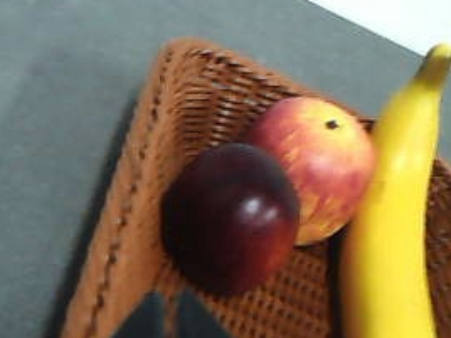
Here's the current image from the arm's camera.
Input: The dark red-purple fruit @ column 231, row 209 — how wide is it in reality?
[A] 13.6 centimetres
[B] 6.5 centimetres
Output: B
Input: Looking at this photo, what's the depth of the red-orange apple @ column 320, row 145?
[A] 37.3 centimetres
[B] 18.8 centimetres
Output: A
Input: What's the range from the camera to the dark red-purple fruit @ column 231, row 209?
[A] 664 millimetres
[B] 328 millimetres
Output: B
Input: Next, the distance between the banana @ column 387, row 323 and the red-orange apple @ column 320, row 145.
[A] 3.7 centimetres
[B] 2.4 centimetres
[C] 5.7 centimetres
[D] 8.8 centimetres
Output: D
